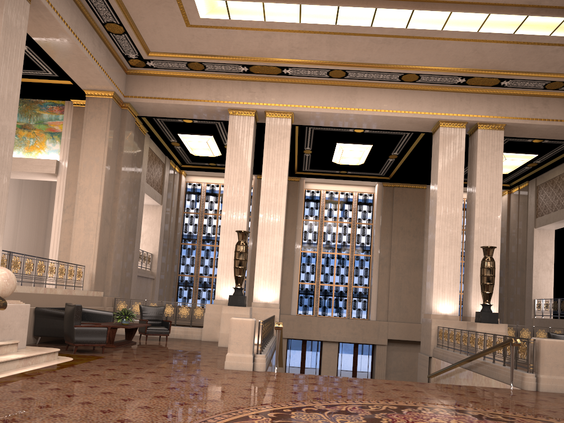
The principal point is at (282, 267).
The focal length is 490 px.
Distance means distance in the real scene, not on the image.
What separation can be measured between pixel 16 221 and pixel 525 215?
1939 centimetres

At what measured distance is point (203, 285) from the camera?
20.4m

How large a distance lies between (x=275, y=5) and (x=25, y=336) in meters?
8.07

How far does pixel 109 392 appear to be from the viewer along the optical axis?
17.1 feet

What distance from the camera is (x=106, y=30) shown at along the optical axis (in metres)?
11.4

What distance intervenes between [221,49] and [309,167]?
7.47 metres

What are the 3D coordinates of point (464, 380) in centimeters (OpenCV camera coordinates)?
(377, 235, 1001)

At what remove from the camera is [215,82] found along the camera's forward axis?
13307mm

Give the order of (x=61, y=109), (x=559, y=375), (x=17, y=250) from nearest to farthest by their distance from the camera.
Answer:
(x=559, y=375) < (x=61, y=109) < (x=17, y=250)

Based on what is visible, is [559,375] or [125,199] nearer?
[559,375]

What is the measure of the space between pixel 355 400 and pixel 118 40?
10579 millimetres

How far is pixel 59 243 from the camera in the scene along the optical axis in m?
13.3

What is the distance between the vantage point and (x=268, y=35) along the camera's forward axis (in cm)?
1135

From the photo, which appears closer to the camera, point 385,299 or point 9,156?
point 9,156

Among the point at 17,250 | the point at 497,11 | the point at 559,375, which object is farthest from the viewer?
the point at 17,250

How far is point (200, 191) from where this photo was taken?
20.7 meters

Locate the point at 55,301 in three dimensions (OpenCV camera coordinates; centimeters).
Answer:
(-481, 72, 1033)

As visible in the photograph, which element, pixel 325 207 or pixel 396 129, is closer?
pixel 396 129

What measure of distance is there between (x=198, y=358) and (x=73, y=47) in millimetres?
7350

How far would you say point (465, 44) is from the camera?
11.2 m

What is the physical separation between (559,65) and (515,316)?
9926mm

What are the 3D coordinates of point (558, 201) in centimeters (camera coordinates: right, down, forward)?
(929, -220, 1632)

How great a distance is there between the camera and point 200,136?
1607 cm
